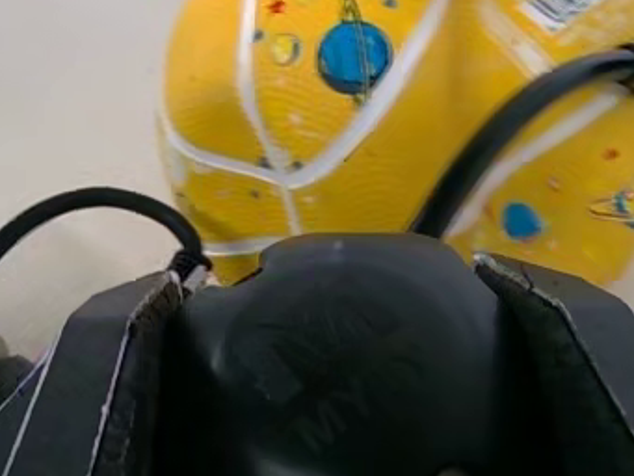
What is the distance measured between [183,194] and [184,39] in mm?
49

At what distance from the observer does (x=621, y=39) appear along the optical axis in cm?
21.2

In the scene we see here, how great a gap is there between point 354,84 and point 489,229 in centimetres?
5.5

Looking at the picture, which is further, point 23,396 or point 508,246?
point 508,246

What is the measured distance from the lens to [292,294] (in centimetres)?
8.2

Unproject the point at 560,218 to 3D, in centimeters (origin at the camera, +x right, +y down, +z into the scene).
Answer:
(7.0, -0.6, 21.7)

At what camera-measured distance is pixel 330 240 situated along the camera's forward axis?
9.2 cm

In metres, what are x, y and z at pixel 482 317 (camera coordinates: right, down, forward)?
(0.018, 0.009, 0.082)

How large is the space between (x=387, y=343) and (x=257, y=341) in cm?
1.4

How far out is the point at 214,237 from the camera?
9.02 inches

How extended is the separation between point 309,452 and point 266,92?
5.63 inches

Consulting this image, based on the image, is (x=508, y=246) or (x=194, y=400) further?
(x=508, y=246)

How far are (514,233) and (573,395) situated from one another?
0.14m

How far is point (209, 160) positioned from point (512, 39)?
91mm

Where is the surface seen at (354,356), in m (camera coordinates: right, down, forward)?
(0.004, 0.012, 0.076)

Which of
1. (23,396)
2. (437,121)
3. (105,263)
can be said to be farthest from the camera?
(105,263)

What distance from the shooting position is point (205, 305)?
8.6 centimetres

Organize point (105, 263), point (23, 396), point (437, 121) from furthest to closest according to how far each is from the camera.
point (105, 263) → point (437, 121) → point (23, 396)

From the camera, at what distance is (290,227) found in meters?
0.21

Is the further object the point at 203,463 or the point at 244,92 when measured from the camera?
the point at 244,92

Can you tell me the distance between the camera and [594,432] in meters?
0.07

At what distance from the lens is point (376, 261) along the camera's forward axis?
86 mm

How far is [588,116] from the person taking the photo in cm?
21.1
